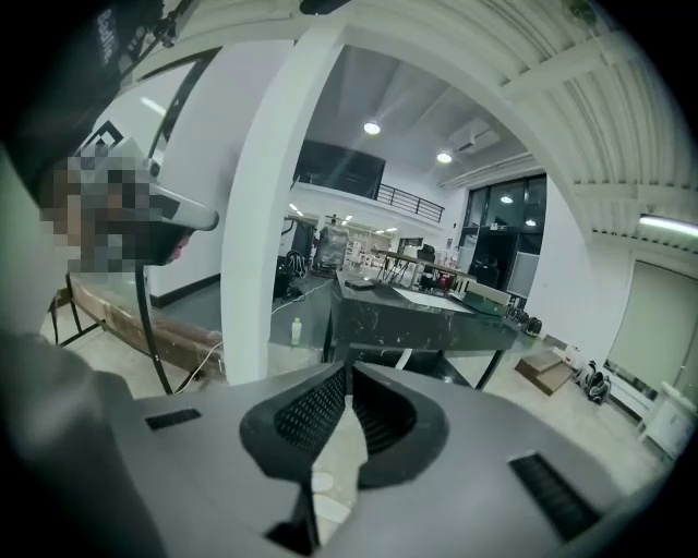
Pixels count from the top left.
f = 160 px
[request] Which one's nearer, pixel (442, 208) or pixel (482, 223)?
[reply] Pixel (482, 223)
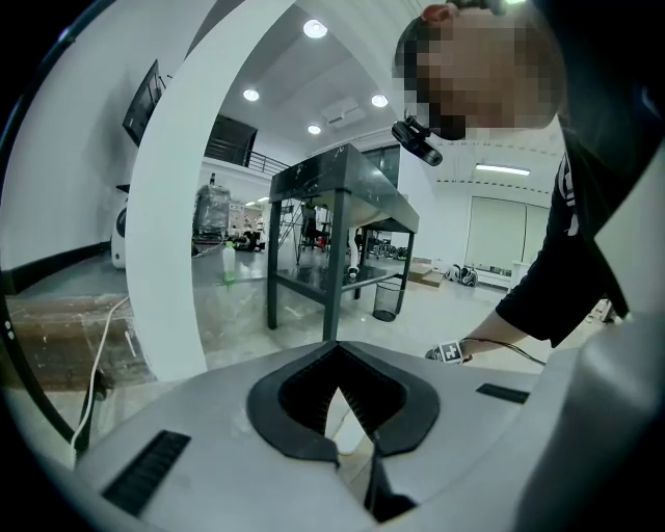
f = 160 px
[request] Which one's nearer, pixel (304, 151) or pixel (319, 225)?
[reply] Pixel (319, 225)
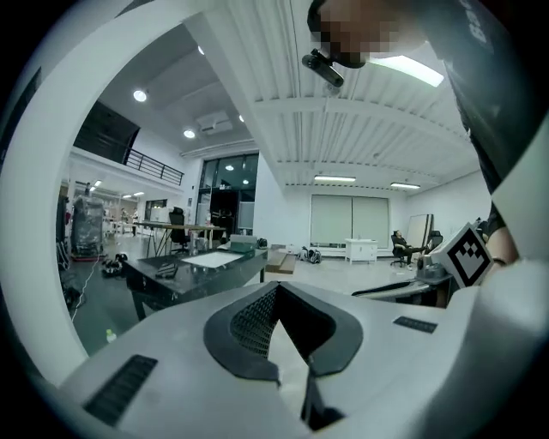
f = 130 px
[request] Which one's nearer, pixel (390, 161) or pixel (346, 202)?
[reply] Pixel (390, 161)
